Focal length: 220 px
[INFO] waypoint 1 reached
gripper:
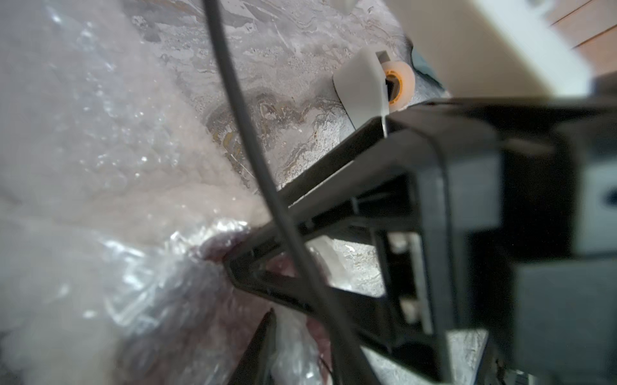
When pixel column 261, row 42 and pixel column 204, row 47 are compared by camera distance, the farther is pixel column 261, row 42.
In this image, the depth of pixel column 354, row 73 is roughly 9 inches.
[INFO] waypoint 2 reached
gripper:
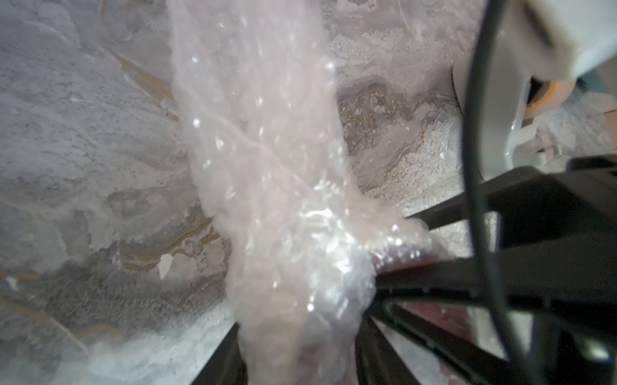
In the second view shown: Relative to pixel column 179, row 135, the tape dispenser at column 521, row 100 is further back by 2 inches.
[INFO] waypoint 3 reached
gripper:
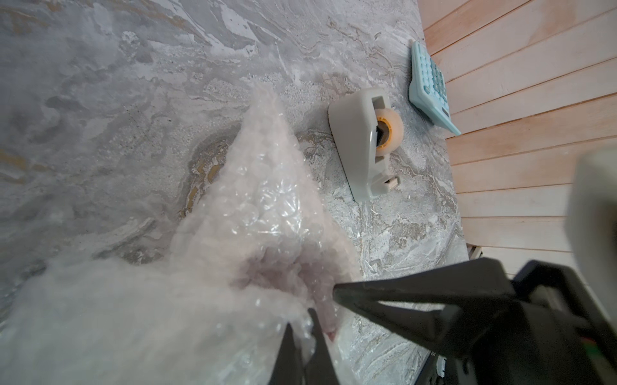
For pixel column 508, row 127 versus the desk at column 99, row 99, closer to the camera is the desk at column 99, row 99.
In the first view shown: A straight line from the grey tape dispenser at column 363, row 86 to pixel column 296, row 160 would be 4 inches long.
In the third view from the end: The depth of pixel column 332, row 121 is 9 inches.
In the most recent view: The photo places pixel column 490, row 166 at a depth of 20 inches.
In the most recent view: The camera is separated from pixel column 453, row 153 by 21 inches.
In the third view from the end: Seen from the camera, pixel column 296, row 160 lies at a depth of 8 inches.
